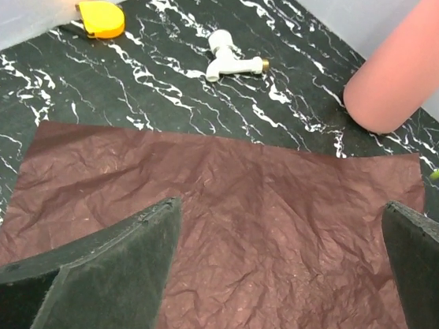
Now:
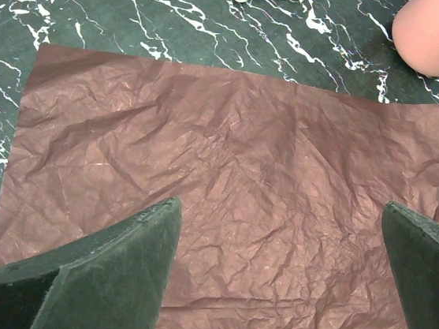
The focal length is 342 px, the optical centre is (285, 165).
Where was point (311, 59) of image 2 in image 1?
[275, 124]
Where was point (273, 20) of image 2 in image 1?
[240, 94]
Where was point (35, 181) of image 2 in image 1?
[27, 237]
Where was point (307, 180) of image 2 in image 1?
[276, 227]
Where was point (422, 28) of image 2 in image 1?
[365, 94]
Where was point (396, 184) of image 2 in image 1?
[357, 227]
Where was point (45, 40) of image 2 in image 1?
[45, 118]
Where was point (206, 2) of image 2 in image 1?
[183, 83]
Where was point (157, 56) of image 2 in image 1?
[140, 127]
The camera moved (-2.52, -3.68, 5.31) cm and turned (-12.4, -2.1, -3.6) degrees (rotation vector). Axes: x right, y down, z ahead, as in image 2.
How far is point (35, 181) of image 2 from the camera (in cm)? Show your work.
In image 1: (27, 237)
Lens distortion: too large to triangulate
Estimated depth ~ 32.4 cm
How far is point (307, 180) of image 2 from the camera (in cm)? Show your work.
In image 1: (276, 227)
Lens distortion: small
Without the rotation = (276, 227) rotated by (12.4, 2.1, 3.6) degrees = (287, 152)
Disparity in y = 152 - 180 = -28 px
Pixels from centre = 152 - 165 = -13 px
Depth = (focal length * move down - pixels from centre * move ahead) / disparity = (342 * (-3.68) - (-13) * 5.31) / (-28) = (-1258.56 - (-69.03)) / (-28) = -1189.53 / (-28) = 42.5 cm
